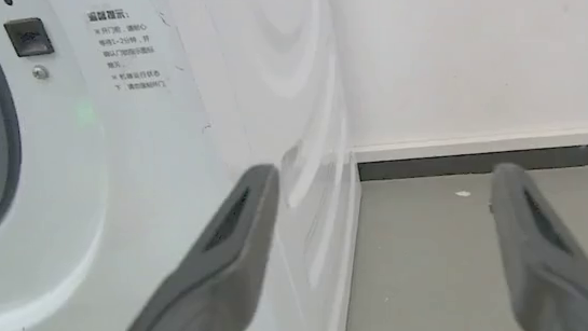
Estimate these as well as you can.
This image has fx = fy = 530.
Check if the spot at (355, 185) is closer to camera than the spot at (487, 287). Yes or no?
No
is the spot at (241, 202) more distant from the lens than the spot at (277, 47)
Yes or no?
No
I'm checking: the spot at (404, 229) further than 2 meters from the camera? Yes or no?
No
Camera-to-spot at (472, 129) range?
0.857 meters
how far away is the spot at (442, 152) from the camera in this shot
0.884 meters
